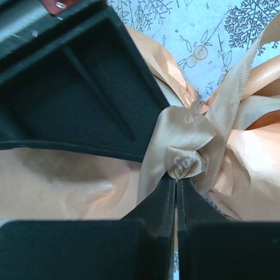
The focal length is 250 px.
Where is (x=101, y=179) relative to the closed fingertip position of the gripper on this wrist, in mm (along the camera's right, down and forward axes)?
(-49, 7, 36)

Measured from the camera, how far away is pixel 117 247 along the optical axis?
0.032 meters

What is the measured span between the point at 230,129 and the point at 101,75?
0.247 feet

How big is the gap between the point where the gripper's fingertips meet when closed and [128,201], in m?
0.049

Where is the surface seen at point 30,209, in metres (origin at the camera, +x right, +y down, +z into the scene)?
(-0.083, 0.054, 0.209)

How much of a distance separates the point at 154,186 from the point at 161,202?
0.029 meters

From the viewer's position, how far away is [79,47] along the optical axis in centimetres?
10.7

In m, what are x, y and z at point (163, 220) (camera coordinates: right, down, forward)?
(0.007, 0.024, 0.075)

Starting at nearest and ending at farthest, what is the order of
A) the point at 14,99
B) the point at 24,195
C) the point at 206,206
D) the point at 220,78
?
1. the point at 206,206
2. the point at 14,99
3. the point at 220,78
4. the point at 24,195

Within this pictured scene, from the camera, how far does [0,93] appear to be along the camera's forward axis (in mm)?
102

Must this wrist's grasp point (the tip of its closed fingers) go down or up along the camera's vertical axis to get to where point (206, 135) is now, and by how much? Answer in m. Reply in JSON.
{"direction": "up", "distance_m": 0.023}

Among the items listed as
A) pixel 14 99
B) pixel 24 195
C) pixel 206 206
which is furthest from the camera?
pixel 24 195

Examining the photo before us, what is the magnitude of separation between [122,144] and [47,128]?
0.032 meters

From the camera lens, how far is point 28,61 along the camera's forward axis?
9.9 cm

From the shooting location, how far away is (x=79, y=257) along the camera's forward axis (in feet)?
0.105

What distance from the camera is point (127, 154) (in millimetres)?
120

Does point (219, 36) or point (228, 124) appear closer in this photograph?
point (228, 124)

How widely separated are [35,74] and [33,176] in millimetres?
111

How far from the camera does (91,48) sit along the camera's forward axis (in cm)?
11.0

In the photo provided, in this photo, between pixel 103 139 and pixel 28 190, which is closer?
pixel 103 139

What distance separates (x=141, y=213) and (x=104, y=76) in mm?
61

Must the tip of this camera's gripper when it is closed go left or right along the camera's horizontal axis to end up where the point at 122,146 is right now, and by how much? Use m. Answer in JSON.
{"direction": "left", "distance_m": 0.031}

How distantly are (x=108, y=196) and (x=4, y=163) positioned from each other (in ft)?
0.269

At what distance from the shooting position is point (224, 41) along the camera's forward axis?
18.6cm

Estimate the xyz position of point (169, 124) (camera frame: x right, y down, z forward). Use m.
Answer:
(0.014, -0.007, 0.120)

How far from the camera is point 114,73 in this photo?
0.113m

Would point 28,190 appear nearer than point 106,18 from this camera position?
No
